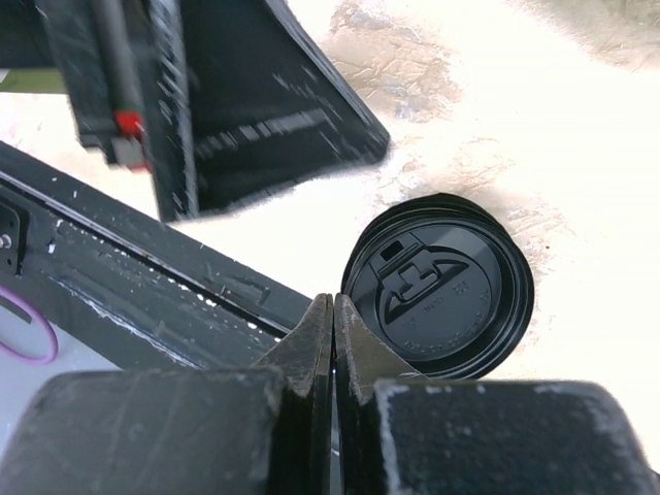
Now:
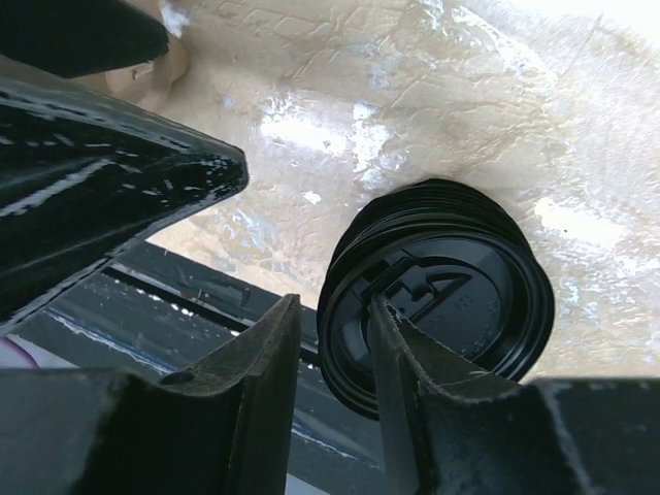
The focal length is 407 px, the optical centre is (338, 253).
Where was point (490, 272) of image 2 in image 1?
[483, 264]
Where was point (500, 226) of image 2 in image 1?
[493, 226]
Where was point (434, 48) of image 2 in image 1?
[450, 94]
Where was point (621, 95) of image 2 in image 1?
[591, 141]
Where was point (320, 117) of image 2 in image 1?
hidden
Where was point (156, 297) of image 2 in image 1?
[184, 287]
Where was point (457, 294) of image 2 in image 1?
[455, 276]
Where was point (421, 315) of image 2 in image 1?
[425, 293]
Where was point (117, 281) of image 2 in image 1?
[151, 269]
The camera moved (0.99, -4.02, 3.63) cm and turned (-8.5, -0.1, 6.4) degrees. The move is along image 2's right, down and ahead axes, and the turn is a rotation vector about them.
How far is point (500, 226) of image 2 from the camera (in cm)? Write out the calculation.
Match in image 1: (493, 226)
Lens distortion: small
With the camera's turn undone = (493, 226) rotated by (8.5, 0.1, -6.4) degrees = (490, 147)
Shift in y = 147 − 226 = -79 px
Pixels from centre = 147 − 253 = -106 px
Depth = (focal length × move down − pixels from centre × move ahead) ÷ shift = (407 × (-4.02) − (-106) × 3.63) ÷ (-79) = (-1636.14 − (-384.78)) ÷ (-79) = -1251.36 ÷ (-79) = 15.8 cm
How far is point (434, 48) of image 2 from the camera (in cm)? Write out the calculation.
Match in image 1: (450, 94)
Lens distortion: small
With the camera's turn undone = (450, 94) rotated by (8.5, 0.1, -6.4) degrees = (436, 7)
Shift in y = 7 − 48 = -41 px
Pixels from centre = 7 − 253 = -246 px
Depth = (focal length × move down − pixels from centre × move ahead) ÷ shift = (407 × (-4.02) − (-246) × 3.63) ÷ (-41) = (-1636.14 − (-892.98)) ÷ (-41) = -743.16 ÷ (-41) = 18.1 cm
